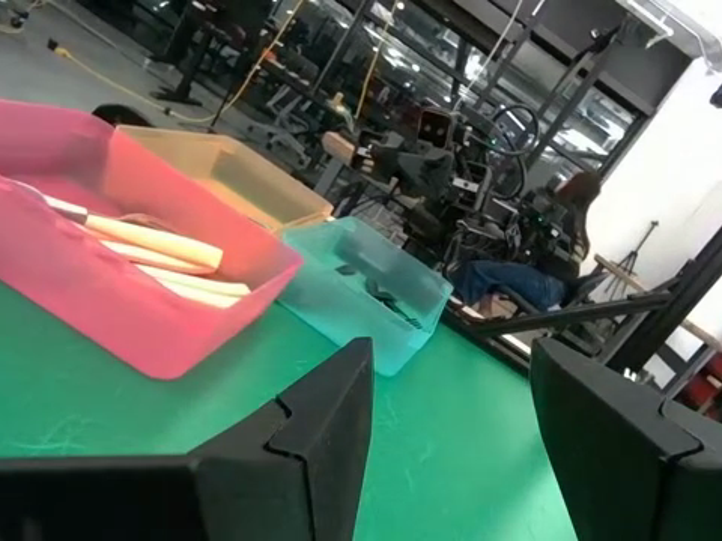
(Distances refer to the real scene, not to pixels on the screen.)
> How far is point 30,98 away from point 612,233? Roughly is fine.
My estimate is 487 centimetres.
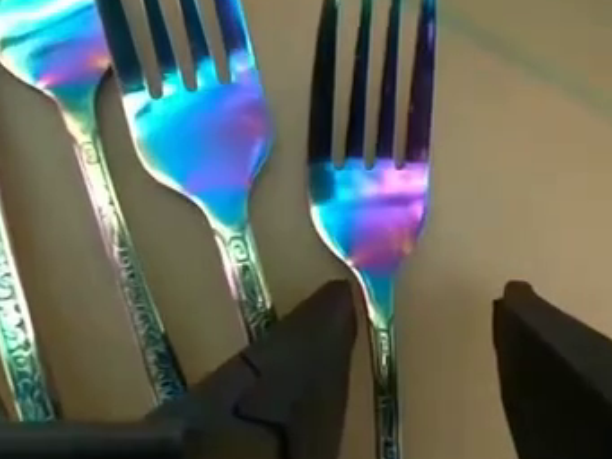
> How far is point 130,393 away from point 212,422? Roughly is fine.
My estimate is 5 centimetres.
